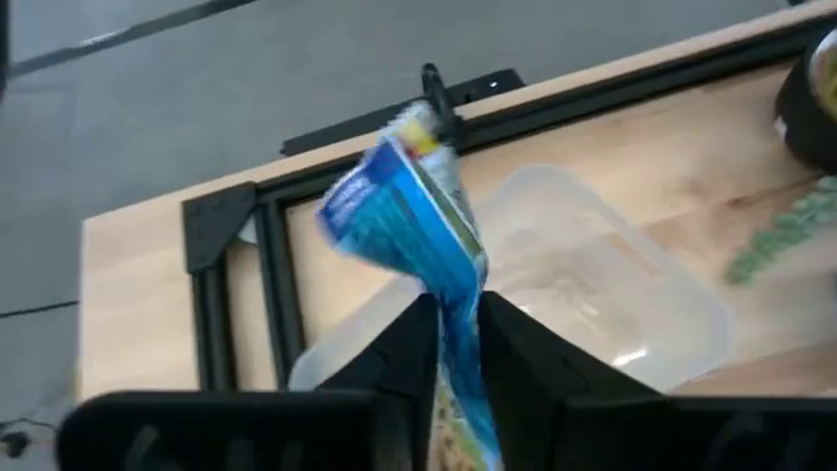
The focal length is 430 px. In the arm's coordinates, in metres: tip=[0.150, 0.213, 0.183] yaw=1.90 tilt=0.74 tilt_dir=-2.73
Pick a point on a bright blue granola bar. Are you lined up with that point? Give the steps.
Bright blue granola bar: pixel (399, 209)
Spot straight below the gripper: (460, 313)
Error right in the picture ~ -0.012 m
Error up in the picture ~ 0.017 m
Picture right, in the arm's axes = (cos(yaw), sin(yaw)) = (cos(1.90), sin(1.90)) = (-0.323, 0.946)
Picture up, in the arm's axes = (-sin(yaw), cos(yaw)) = (-0.946, -0.323)
Move = error right * picture right + error up * picture up = -0.012 * (-0.323, 0.946) + 0.017 * (-0.946, -0.323) = (-0.012, -0.017) m
Goal = tip + move = (0.150, 0.213) + (-0.012, -0.017) = (0.138, 0.196) m
Length of the move = sqrt((-0.012)**2 + (-0.017)**2) = 0.021 m
Lined up (within 0.02 m)? 0.021 >= 0.02, so no
